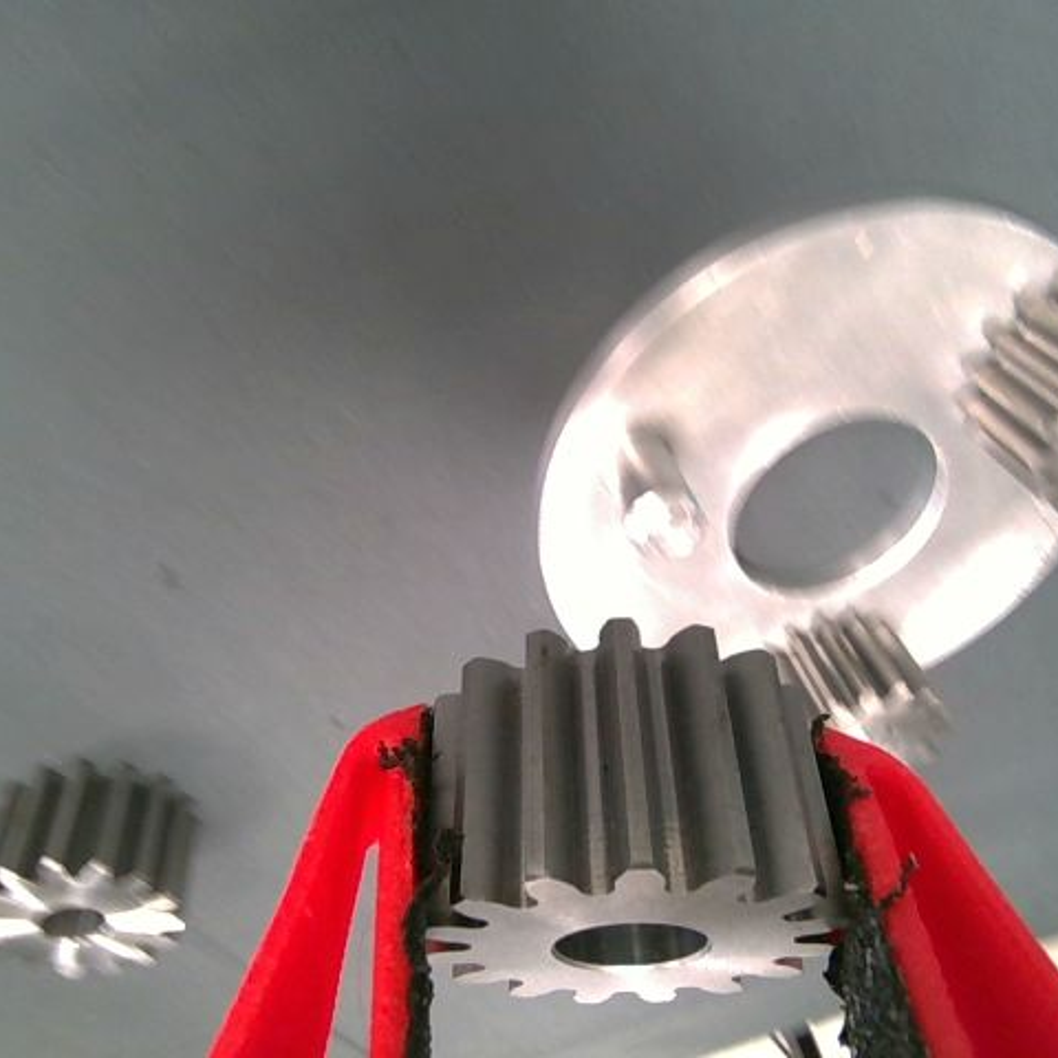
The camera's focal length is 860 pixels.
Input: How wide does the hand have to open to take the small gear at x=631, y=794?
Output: 3.6 cm.
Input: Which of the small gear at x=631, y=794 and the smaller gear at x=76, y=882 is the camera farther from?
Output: The smaller gear.
